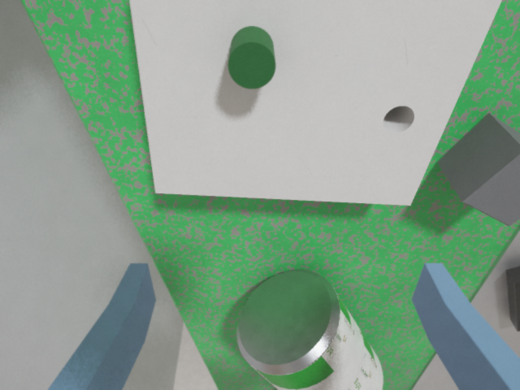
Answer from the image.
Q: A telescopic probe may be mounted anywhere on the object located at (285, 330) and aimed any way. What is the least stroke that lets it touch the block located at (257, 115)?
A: 0.077 meters
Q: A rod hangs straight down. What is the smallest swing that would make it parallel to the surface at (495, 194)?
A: 90 deg
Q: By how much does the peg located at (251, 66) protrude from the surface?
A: 0.017 meters
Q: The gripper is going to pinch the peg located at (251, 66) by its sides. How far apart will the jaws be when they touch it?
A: 0.016 meters
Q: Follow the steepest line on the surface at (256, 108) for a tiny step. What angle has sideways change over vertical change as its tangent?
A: 90 deg
